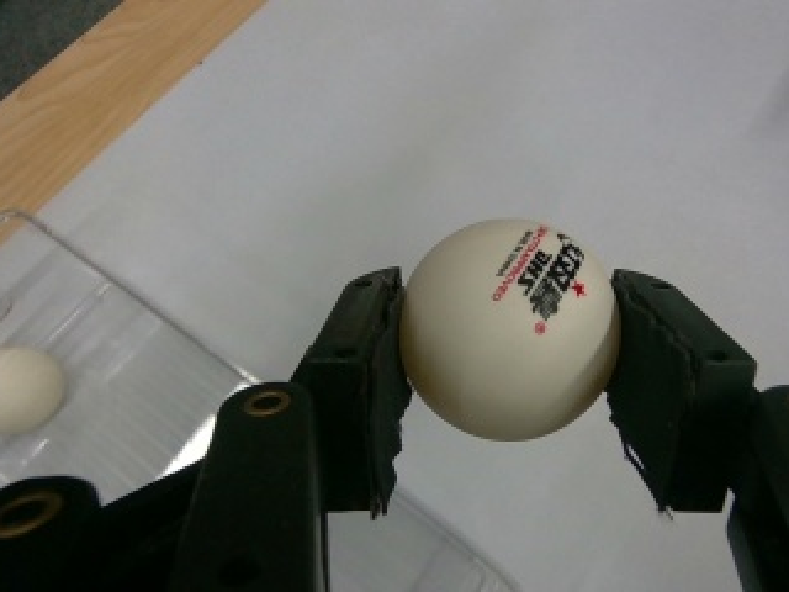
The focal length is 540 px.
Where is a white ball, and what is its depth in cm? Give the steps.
Position in the image: (8, 388)
Edges: (7, 349), (7, 432)
Size in pixels = 432 − 349 = 83 px
Real size ≈ 3.7 cm
Distance = focal length × real size ÷ size in pixels = 540 × 3.7 ÷ 83 = 24.1 cm
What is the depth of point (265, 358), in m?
0.275
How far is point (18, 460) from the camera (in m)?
0.254
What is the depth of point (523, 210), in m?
0.310
